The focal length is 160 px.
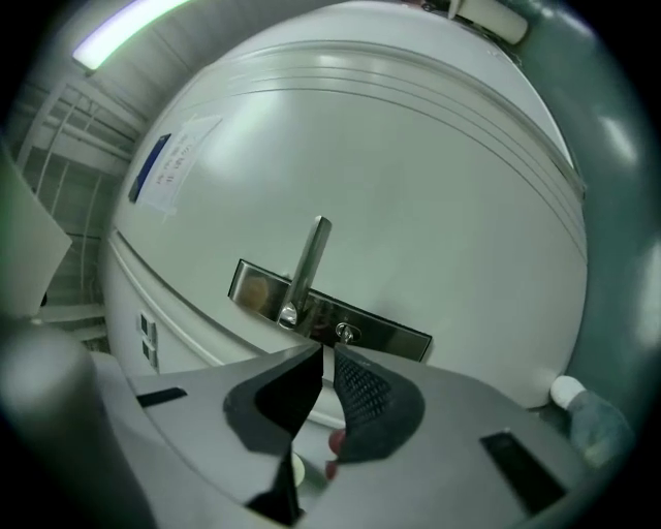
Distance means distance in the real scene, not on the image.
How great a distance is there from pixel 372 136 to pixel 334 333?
0.339m

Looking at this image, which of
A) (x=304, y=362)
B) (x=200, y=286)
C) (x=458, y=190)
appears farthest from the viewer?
(x=200, y=286)

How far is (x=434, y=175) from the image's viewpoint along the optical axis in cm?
21.8

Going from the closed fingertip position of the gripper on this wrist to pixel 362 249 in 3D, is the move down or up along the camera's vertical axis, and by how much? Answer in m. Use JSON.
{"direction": "up", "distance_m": 0.080}

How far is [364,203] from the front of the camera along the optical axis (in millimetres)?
226

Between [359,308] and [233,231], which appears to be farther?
[233,231]

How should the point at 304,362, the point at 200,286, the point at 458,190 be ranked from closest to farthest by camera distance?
the point at 304,362 < the point at 458,190 < the point at 200,286

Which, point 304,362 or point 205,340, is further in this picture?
point 205,340

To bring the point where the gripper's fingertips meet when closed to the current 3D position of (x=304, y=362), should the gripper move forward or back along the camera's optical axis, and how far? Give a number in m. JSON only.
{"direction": "back", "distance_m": 0.026}

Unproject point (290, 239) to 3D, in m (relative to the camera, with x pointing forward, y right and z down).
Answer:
(0.233, -0.062, -0.045)

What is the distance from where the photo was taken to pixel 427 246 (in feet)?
0.704

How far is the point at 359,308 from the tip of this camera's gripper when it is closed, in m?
0.122

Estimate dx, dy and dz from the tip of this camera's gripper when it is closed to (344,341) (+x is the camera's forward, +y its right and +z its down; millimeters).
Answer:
(102, 26, 50)

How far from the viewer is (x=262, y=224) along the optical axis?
0.784 feet

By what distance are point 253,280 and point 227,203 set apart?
0.527ft

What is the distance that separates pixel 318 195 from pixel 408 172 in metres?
0.157

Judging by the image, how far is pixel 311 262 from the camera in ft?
0.534

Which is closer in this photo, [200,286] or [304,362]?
[304,362]

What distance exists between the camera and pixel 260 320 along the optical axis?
23.2cm

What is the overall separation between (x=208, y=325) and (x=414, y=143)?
20.85 inches

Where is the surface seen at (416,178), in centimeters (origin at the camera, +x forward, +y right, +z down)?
(22.1, 14.3, -15.1)

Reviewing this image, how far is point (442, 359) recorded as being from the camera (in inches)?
8.04

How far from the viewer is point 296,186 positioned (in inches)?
9.33

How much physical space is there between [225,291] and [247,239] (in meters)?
0.100

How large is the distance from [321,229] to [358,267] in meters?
0.088

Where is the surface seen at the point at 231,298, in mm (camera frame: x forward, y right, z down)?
(232, -165, 50)

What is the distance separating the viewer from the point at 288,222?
0.771ft
